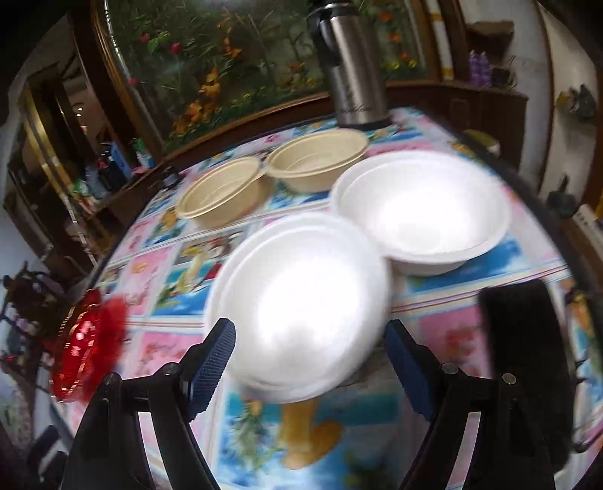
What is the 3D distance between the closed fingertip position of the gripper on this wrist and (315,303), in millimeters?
37

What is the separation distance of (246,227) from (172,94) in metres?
1.414

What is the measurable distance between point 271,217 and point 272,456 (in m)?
0.259

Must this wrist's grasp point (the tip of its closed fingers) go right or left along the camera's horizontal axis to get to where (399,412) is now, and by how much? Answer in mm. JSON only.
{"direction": "right", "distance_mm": 57}

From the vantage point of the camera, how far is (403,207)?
0.722 feet

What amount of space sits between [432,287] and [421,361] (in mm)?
110

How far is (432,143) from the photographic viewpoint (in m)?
0.321

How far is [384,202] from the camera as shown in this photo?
22.3 centimetres

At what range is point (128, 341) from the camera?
222 millimetres

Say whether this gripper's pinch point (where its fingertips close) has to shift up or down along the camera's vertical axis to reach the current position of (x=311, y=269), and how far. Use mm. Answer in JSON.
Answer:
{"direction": "up", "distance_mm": 29}

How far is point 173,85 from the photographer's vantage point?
0.931 metres

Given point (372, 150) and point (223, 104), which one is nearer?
point (372, 150)

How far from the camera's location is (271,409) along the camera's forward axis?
0.456 ft

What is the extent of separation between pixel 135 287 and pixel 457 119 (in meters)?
1.556

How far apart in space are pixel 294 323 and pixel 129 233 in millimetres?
553

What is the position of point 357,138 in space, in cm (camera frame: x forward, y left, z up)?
(29.4, -7.0, 17.3)

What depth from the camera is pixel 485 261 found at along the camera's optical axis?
162mm

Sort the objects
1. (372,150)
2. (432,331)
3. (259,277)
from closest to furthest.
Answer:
1. (432,331)
2. (259,277)
3. (372,150)

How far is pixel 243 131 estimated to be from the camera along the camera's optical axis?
1.133m

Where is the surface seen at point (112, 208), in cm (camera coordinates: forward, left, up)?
(130.9, 152.8, 40.0)

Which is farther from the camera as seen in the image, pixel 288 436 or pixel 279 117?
pixel 279 117

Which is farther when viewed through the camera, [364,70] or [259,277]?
[364,70]

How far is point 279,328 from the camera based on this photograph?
166mm

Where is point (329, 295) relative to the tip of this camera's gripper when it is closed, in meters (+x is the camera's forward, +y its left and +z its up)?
(0.032, -0.014, 0.011)

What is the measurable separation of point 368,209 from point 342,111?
332 mm

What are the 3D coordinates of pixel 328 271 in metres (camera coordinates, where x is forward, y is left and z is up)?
(0.165, -0.015, -0.009)

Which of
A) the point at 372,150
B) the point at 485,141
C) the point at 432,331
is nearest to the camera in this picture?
the point at 432,331
